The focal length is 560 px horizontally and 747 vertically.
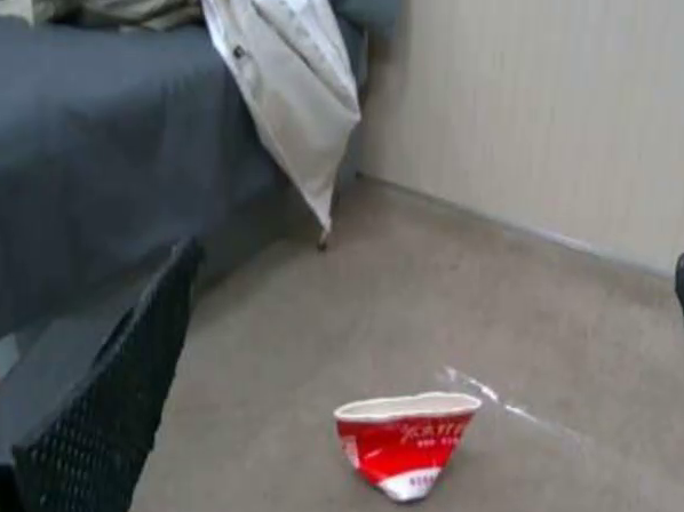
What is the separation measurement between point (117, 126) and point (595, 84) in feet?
2.471

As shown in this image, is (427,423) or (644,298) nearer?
(427,423)

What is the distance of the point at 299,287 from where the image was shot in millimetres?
930

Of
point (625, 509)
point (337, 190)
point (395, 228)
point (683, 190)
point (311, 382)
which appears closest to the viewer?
point (625, 509)

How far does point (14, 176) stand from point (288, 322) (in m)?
0.383

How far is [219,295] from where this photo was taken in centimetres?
91.0

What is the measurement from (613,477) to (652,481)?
0.045 m

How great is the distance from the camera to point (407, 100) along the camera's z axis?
1157 mm

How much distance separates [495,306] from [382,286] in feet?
0.618

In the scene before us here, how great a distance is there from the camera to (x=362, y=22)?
41.17 inches

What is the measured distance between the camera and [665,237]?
0.941m

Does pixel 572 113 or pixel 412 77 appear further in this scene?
pixel 412 77

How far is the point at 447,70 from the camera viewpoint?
1.089 meters

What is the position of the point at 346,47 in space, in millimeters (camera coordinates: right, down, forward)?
(10, -263, 961)

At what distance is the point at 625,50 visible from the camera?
0.903m

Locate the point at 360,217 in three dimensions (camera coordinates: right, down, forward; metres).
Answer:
(0.041, -0.055, 1.122)

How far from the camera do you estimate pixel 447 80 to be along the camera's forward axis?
109.5 cm

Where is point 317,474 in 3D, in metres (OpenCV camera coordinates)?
(-0.026, 0.187, 0.636)

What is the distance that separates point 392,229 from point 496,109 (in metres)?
0.263

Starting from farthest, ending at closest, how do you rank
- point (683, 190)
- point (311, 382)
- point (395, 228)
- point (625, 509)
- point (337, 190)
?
1. point (337, 190)
2. point (395, 228)
3. point (683, 190)
4. point (311, 382)
5. point (625, 509)

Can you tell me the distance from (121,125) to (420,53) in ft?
2.023

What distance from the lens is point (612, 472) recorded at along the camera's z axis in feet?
2.060

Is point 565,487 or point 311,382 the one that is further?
point 311,382
